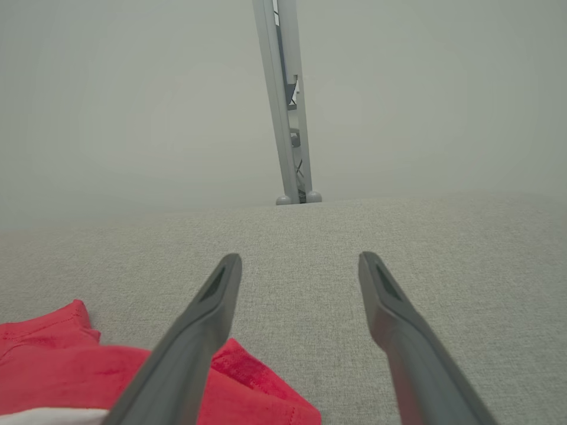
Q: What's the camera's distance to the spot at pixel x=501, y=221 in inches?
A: Approx. 12.6in
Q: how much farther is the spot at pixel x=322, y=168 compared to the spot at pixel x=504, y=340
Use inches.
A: Approx. 20.5in
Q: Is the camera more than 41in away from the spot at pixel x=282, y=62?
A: No
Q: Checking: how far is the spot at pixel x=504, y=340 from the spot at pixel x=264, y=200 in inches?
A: Approx. 23.9in
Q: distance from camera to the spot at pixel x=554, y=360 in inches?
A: Approx. 6.7in
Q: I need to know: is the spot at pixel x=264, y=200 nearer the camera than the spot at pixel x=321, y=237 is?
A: No
